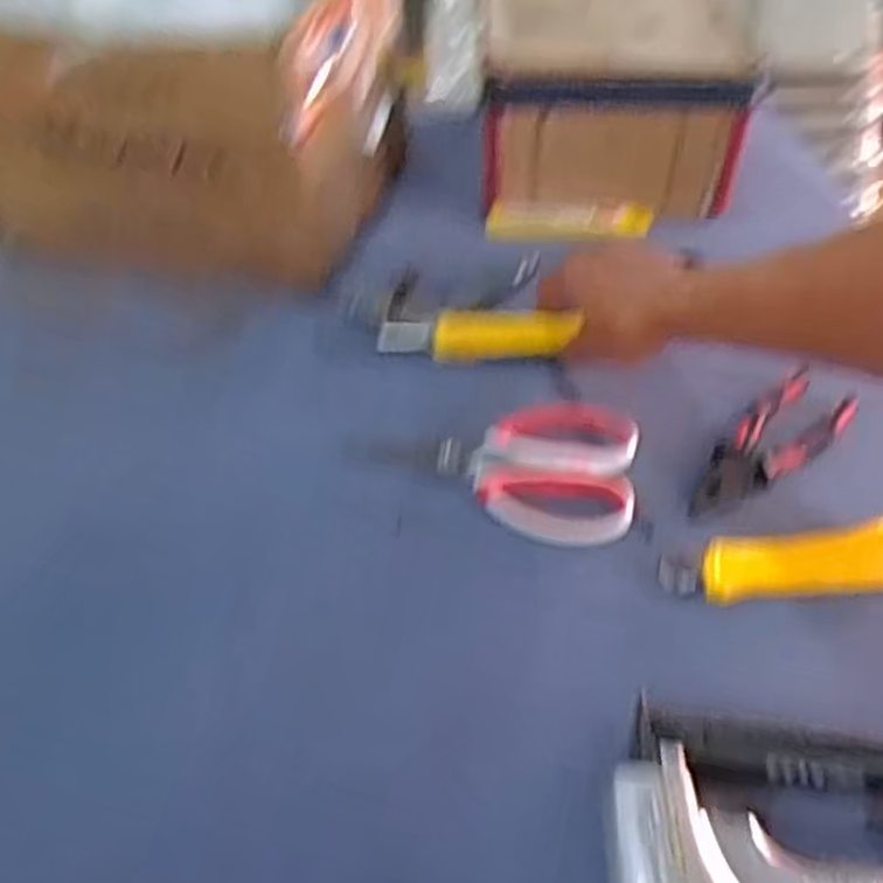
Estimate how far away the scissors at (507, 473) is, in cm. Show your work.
Opposite edges: (346, 454), (636, 454)
True size across the line of sight ≈ 18.3 cm
Size in the image = 636 - 346 = 290 px
Focal length ≈ 900 px
Distance from the camera = focal length × true size / size in the image = 900 × 18.3 / 290 = 56.8 cm
